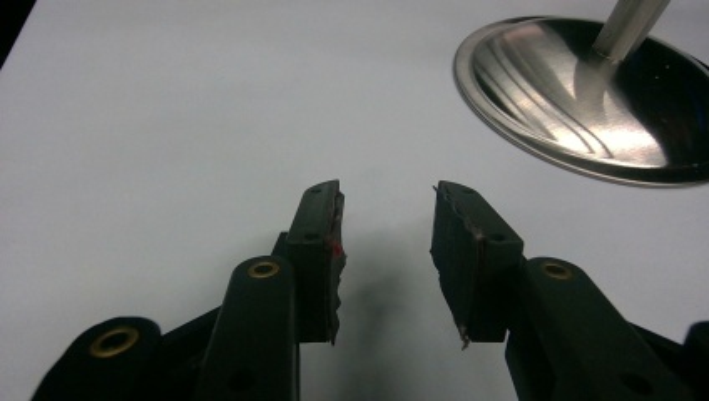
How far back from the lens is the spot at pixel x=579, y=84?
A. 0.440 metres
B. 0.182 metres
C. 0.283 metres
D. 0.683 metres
B
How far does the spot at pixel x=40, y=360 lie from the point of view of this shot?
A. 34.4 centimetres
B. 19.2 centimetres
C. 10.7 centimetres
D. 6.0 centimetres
C
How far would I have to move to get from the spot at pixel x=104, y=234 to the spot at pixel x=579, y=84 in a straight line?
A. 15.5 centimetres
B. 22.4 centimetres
B
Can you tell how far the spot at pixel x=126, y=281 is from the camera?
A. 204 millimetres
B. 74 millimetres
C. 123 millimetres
C
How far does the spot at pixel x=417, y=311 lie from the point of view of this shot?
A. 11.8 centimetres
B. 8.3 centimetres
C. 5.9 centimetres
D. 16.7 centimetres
A
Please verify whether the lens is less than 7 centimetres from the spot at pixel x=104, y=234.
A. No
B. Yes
A
